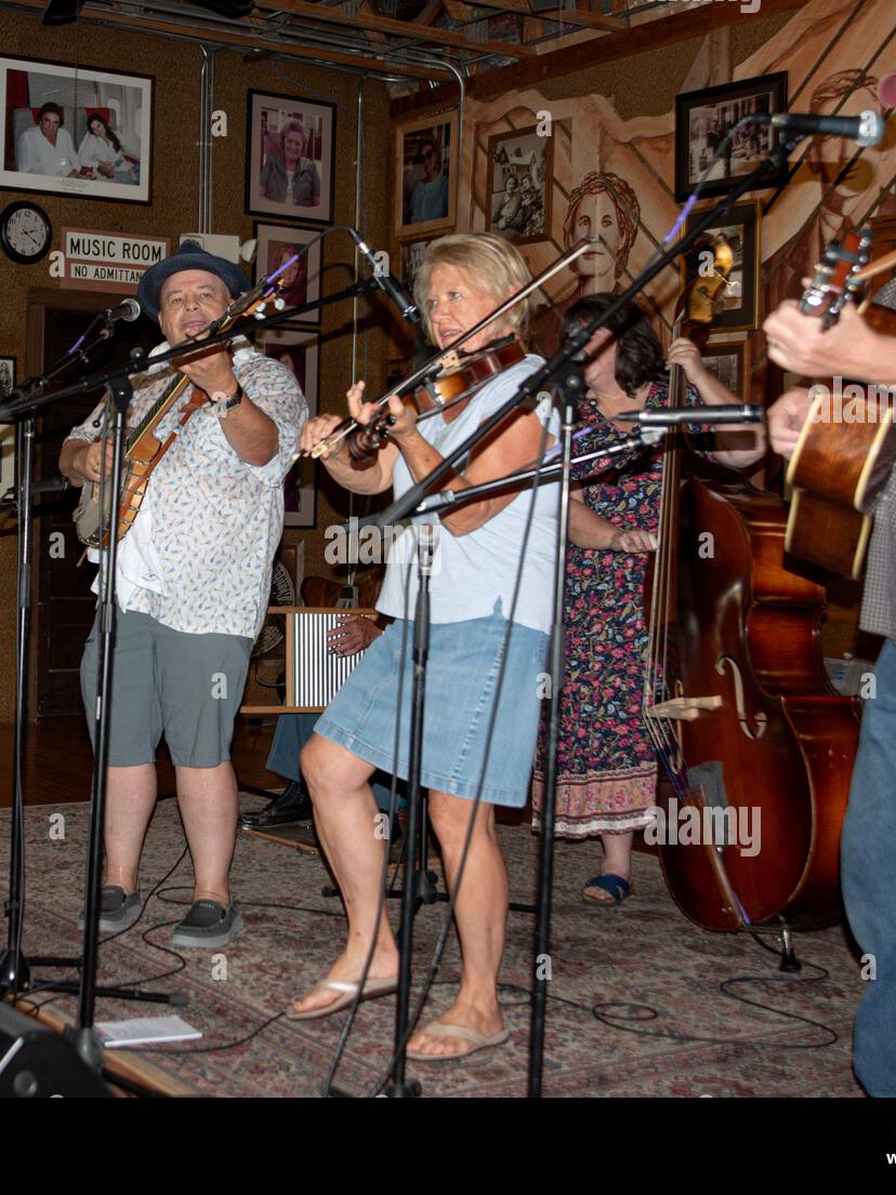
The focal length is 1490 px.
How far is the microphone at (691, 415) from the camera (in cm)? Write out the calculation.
Edge pixels: (617, 417), (765, 413)
Physical size across the view ~ 20.3 cm
Apparent size = sqrt((765 - 617)**2 + (417 - 413)**2) = 148 px
Depth = focal length * physical size / apparent size = 1490 * 20.3 / 148 = 204.4 cm
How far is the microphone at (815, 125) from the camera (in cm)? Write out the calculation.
Edge pixels: (747, 121), (881, 117)
Physical size across the view ~ 17.1 cm
Apparent size = sqrt((881 - 747)**2 + (121 - 117)**2) = 134 px
Depth = focal length * physical size / apparent size = 1490 * 17.1 / 134 = 190.1 cm
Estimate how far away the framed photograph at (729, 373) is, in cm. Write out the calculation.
Edge pixels: (743, 338), (743, 400)
Physical size across the view ~ 27.8 cm
Apparent size = 400 - 338 = 62 px
Depth = focal length * physical size / apparent size = 1490 * 27.8 / 62 = 668.1 cm
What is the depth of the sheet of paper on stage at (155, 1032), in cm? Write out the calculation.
Edge pixels: (97, 1037), (193, 1027)
Physical size across the view ~ 20.0 cm
Apparent size = sqrt((193 - 97)**2 + (1037 - 1027)**2) = 97 px
Depth = focal length * physical size / apparent size = 1490 * 20.0 / 97 = 307.2 cm
